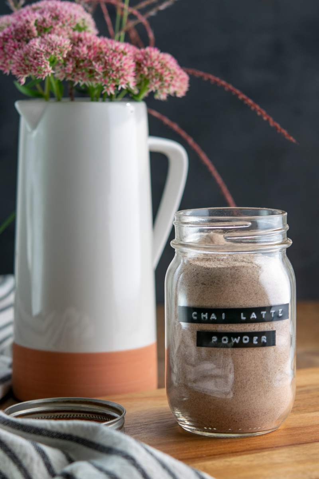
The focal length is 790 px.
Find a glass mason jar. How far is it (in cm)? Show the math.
Position in the image: (230, 321)
Edges: (230, 208), (230, 436)
Apparent span = 436 - 208 = 228 px
Actual span: about 13.1 cm
Depth = focal length * actual span / apparent span = 790 * 13.1 / 228 = 45.4 cm
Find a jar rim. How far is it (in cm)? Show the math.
Position in the image: (231, 229)
Edges: (175, 229), (287, 229)
Apparent span = 287 - 175 = 112 px
Actual span: about 6.6 cm
Depth = focal length * actual span / apparent span = 790 * 6.6 / 112 = 46.6 cm
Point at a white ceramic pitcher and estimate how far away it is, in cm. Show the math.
Position in the image: (87, 247)
Edges: (79, 395), (96, 103)
Apparent span = sqrt((96 - 79)^2 + (395 - 103)^2) = 292 px
Actual span: about 20.1 cm
Depth = focal length * actual span / apparent span = 790 * 20.1 / 292 = 54.4 cm
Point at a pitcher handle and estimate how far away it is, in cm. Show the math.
Position in the image: (168, 191)
Edges: (155, 268), (174, 141)
Apparent span = sqrt((174 - 155)^2 + (268 - 141)^2) = 128 px
Actual span: about 9.7 cm
Depth = focal length * actual span / apparent span = 790 * 9.7 / 128 = 59.9 cm
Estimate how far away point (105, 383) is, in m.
0.549
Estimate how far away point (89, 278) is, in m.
0.539
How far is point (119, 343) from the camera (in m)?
0.549
